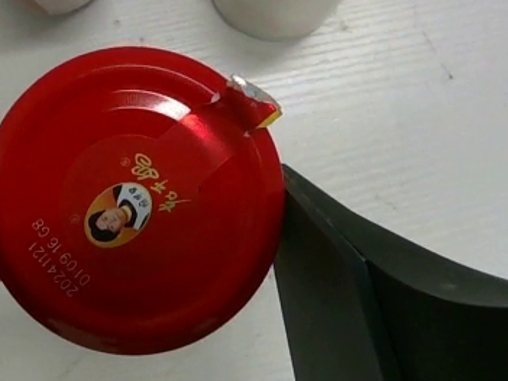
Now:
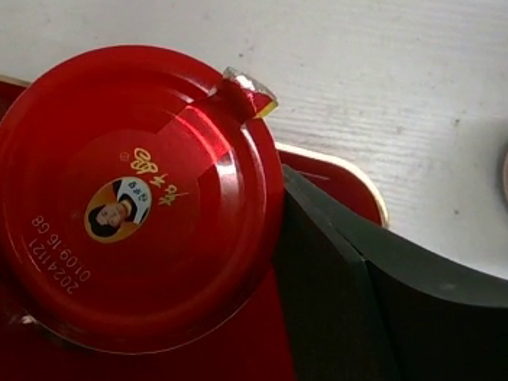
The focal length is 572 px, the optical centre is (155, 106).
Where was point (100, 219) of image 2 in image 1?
moved
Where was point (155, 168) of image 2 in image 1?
moved
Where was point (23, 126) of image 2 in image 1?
moved
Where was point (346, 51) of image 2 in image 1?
out of view
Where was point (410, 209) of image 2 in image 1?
out of view
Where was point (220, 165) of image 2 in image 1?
moved
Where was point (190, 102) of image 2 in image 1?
moved
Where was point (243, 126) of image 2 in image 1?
moved
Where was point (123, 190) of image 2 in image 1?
moved
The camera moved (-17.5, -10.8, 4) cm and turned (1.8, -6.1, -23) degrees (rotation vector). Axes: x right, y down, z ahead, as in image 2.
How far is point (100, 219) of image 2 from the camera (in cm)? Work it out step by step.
Match in image 1: it moved, so can't triangulate
Depth ≈ 11.8 cm
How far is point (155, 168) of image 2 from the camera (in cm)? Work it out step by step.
Match in image 1: it moved, so can't triangulate
Depth ≈ 12.0 cm
